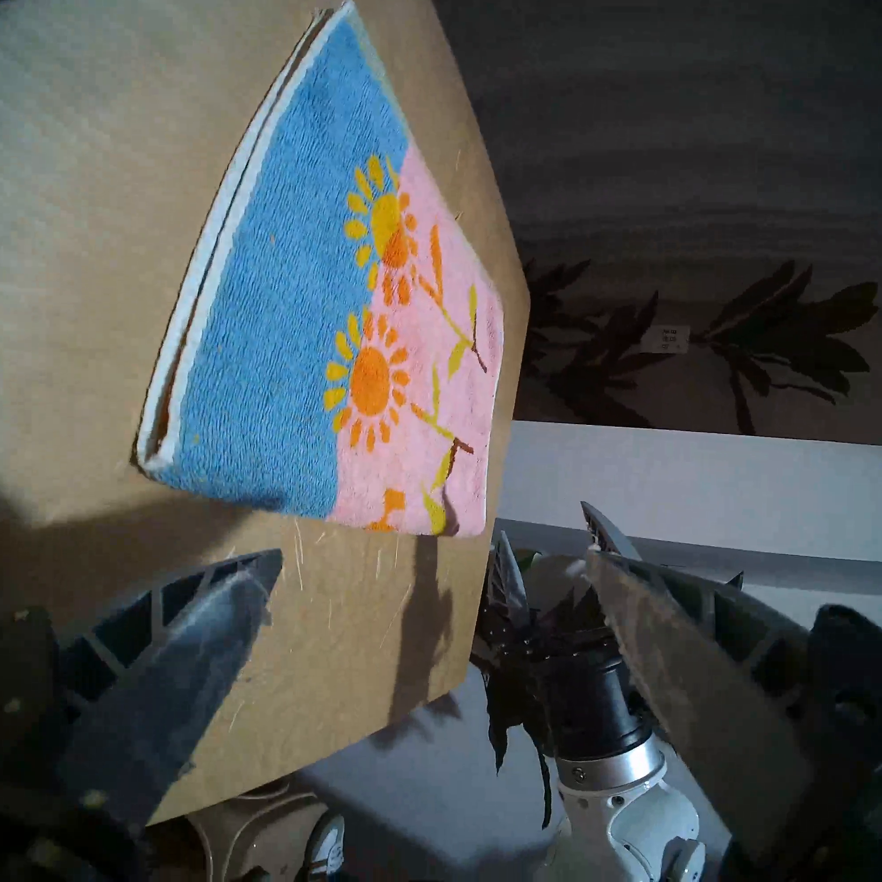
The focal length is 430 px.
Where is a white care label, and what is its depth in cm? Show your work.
Pixel: (662, 338)
Edges: (641, 338), (688, 340)
Apparent span = √((688 - 641)² + (340 - 338)²) = 47 px
Physical span ≈ 12.6 cm
Distance from the camera = focal length × physical span / apparent span = 430 × 12.6 / 47 = 115.3 cm
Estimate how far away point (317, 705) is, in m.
0.267
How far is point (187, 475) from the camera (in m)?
0.155
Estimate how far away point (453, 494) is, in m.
0.422
